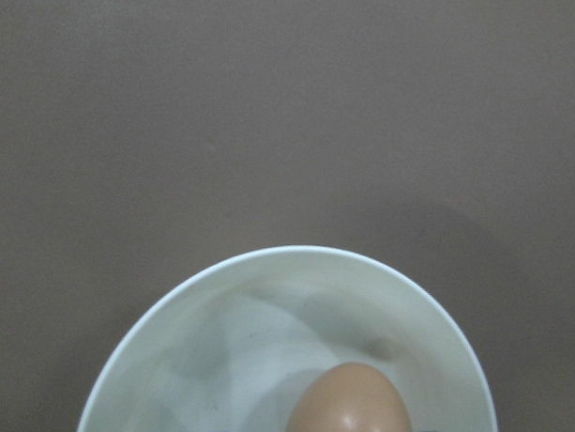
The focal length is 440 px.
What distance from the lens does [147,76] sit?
17.3cm

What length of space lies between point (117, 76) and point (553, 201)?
0.197 metres

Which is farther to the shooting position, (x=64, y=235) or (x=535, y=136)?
(x=535, y=136)

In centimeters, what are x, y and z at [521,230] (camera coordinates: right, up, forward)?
(10.5, -0.7, 19.5)

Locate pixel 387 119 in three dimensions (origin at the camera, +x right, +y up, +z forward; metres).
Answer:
(0.043, 0.042, 0.189)

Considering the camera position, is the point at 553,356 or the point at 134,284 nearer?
the point at 134,284

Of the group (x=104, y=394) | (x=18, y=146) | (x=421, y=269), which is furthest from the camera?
(x=421, y=269)

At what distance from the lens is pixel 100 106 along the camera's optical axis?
168 millimetres

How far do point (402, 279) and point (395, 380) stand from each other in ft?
0.195

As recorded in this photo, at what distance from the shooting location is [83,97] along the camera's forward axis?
0.550 ft

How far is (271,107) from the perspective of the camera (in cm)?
18.0

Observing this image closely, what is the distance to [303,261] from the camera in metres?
0.141

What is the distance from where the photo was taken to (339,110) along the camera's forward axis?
18.5 cm

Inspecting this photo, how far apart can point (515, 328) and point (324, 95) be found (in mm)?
131

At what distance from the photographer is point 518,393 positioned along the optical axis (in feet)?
0.614

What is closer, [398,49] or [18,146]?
[18,146]

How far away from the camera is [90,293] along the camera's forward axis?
0.530 feet

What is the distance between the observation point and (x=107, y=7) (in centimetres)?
17.2

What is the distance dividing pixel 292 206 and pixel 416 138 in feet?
0.208

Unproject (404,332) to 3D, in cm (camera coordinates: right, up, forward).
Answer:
(4.3, -4.3, 16.0)

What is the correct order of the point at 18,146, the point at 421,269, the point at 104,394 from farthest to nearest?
1. the point at 421,269
2. the point at 18,146
3. the point at 104,394

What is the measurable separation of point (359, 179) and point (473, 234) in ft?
0.186

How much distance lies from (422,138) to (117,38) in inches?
5.20
